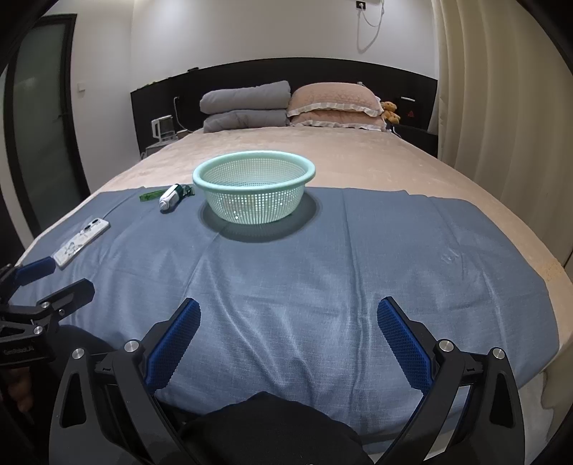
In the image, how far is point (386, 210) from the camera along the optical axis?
14.58 inches

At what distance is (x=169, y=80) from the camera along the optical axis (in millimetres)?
1452

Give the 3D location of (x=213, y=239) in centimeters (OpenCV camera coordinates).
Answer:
(-10.8, 0.2, 31.8)

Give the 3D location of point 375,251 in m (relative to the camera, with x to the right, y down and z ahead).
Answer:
(0.123, 0.019, 0.285)

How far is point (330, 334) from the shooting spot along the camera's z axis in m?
0.196

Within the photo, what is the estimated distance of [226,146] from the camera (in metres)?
0.862

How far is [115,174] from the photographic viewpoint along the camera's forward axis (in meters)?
1.571

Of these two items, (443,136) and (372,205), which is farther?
(443,136)

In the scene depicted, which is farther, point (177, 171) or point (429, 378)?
point (177, 171)

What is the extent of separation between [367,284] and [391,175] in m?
0.408

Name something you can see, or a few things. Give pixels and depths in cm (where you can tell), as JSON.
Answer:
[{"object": "mint-green perforated basket", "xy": [254, 191], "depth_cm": 27.9}, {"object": "white butterfly case", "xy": [81, 241]}, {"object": "blue cloth", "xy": [322, 257], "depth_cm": 28.3}, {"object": "green strap", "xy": [153, 195], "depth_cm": 45.0}]

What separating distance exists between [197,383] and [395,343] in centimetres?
17.7

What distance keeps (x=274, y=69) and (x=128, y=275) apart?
1.838 meters

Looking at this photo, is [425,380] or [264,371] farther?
[264,371]

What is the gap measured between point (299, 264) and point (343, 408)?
176 mm

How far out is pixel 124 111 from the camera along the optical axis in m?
1.490

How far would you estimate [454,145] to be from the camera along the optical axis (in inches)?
44.69

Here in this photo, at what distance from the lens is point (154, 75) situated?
4.677 ft
